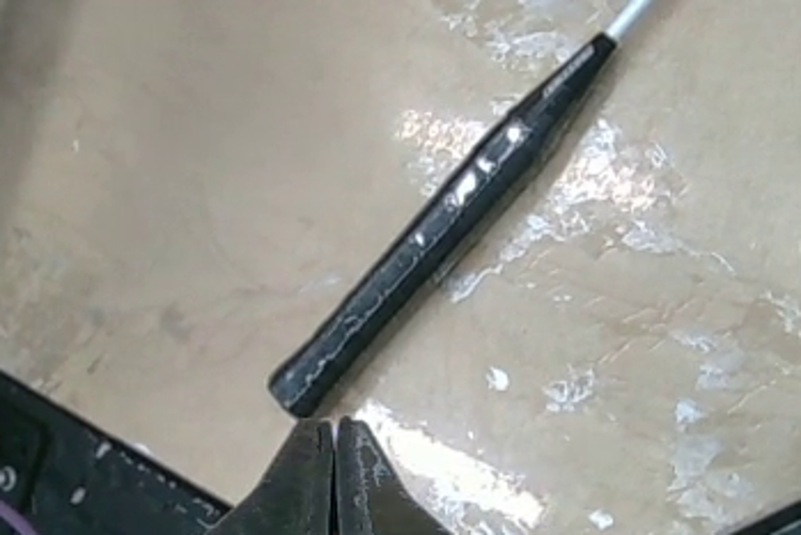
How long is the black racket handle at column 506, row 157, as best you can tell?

20.6 cm

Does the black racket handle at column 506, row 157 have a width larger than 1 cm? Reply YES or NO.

YES

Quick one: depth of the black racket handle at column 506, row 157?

37.0 cm

